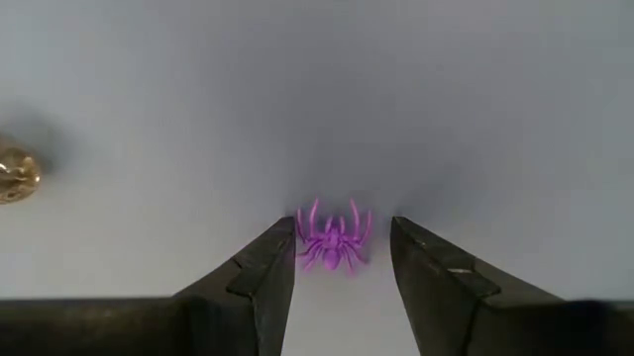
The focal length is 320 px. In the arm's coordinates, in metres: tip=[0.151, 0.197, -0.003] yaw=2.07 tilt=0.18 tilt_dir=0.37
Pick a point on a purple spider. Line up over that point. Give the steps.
Purple spider: pixel (331, 243)
Where the gripper would land: (345, 231)
Error right in the image ≈ -0.005 m
Error up in the image ≈ -0.004 m
Image right, in the arm's axes = (cos(yaw), sin(yaw)) = (cos(2.07), sin(2.07)) = (-0.479, 0.878)
Image up, in the arm's axes = (-sin(yaw), cos(yaw)) = (-0.878, -0.479)
Move = error right · image right + error up · image up = -0.005 · (-0.479, 0.878) + (-0.004) · (-0.878, -0.479) = (0.006, -0.002) m
Goal = tip + move = (0.151, 0.197) + (0.006, -0.002) = (0.157, 0.195) m
Distance to move = √(0.006² + (-0.002)²) = 0.006 m
Already lined up (within 0.02 m)? 0.006 < 0.02, so yes
